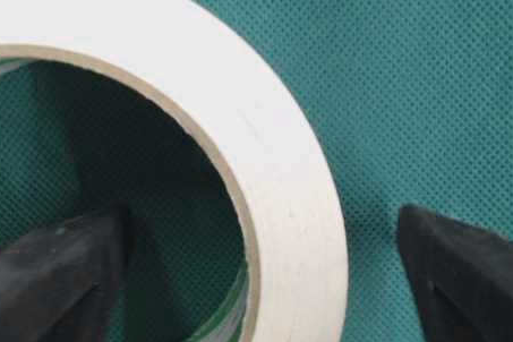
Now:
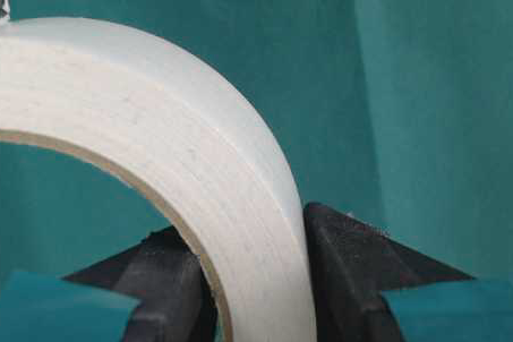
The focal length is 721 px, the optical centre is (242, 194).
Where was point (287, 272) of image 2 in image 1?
moved
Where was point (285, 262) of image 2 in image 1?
moved
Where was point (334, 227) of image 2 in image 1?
on the gripper
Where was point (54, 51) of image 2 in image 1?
moved
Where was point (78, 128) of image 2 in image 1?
moved
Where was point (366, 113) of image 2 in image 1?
out of view
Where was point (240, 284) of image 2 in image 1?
moved
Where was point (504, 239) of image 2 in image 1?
out of view
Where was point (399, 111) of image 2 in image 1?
out of view
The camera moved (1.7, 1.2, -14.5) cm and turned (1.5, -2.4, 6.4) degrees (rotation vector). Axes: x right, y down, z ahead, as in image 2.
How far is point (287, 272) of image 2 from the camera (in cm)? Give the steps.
In image 1: it moved, so can't triangulate
Estimated depth ≈ 11.9 cm
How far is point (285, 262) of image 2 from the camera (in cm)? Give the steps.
In image 1: it moved, so can't triangulate
Estimated depth ≈ 11.9 cm
